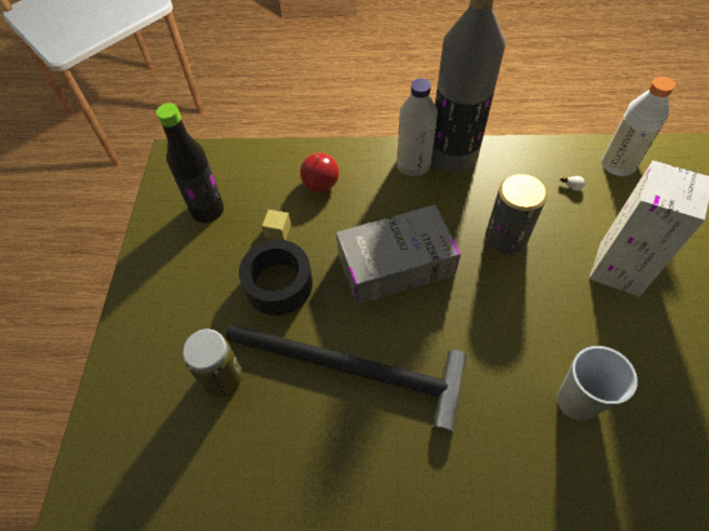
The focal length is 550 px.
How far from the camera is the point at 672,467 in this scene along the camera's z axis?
72.6 centimetres

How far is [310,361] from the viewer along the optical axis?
78.9 cm

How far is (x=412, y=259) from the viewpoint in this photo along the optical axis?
0.82m

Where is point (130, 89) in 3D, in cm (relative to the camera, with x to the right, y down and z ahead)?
(-91.8, -72.1, 218.6)

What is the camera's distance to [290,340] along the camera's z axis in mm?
801

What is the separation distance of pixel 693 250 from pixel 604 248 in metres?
0.16

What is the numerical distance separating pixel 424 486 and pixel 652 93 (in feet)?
2.13

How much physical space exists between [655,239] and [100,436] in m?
0.79

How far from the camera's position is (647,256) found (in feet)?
2.55

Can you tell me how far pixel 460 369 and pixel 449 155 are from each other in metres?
0.38

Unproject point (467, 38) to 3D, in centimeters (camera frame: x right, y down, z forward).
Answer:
(15.4, -31.5, 77.5)

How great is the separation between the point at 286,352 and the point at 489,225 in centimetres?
36.8

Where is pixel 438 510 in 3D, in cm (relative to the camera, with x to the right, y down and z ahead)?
(10.2, 30.4, 70.2)

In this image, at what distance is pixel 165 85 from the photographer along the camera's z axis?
219.0 cm

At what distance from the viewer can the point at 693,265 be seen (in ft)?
2.88

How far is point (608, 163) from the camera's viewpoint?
0.97 meters

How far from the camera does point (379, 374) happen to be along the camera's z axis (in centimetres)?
77.0
